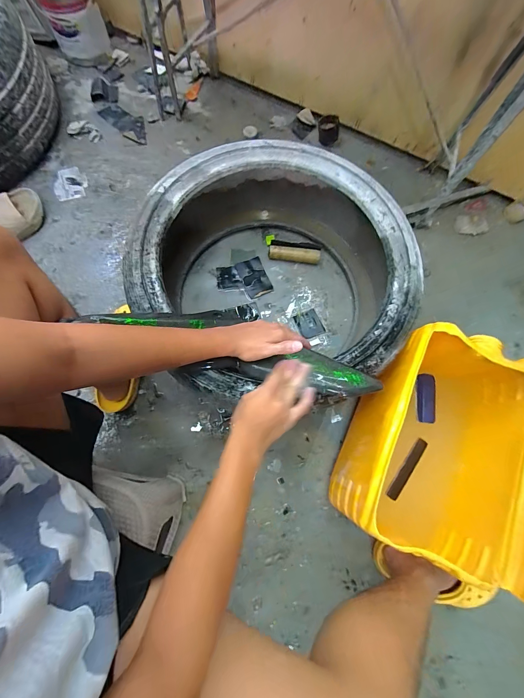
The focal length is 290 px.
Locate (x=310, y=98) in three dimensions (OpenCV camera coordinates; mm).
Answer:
(160, -832, 959)

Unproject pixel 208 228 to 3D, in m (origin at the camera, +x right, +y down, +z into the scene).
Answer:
(-0.155, -0.351, 0.837)

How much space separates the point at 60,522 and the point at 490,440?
70.6 centimetres

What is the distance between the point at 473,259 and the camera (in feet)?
2.823

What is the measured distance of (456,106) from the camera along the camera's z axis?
795 mm

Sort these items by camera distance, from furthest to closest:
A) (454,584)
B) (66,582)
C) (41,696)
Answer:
(454,584), (66,582), (41,696)

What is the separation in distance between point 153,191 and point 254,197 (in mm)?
306

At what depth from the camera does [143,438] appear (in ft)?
2.201

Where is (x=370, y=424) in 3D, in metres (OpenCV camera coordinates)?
(0.215, 0.149, 0.570)

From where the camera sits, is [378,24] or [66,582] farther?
[378,24]

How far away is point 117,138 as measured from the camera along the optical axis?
2.860 feet

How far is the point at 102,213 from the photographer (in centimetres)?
80.0

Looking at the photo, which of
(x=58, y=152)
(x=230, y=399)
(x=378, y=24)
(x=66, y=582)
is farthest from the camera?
(x=58, y=152)

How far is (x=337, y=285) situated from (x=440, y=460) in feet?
1.577

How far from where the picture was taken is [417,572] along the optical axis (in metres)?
0.541

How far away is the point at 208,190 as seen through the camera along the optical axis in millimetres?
728

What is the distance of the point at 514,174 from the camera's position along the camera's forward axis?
0.853 metres

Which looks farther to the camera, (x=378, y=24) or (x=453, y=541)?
(x=378, y=24)

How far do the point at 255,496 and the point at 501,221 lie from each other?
1.087 meters

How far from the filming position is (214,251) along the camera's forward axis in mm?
817

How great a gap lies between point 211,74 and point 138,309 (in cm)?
95.0

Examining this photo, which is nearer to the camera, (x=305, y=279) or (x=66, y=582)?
(x=66, y=582)

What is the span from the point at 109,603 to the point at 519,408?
2.327 ft
